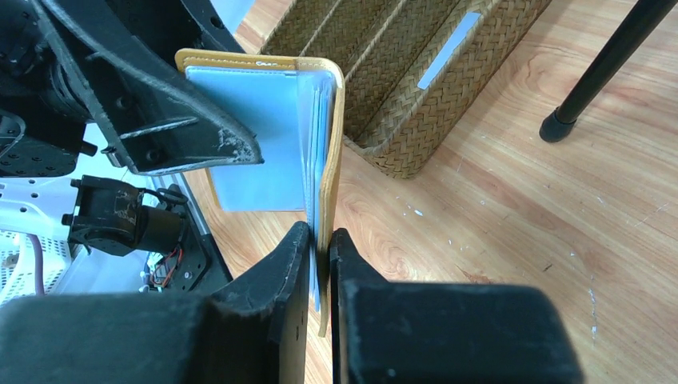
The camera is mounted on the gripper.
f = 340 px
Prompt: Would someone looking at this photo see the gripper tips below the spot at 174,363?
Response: no

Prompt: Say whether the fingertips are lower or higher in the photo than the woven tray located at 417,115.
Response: lower

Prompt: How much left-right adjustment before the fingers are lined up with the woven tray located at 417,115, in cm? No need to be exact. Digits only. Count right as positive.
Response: 7

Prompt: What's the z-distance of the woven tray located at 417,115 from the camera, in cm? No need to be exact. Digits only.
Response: 27

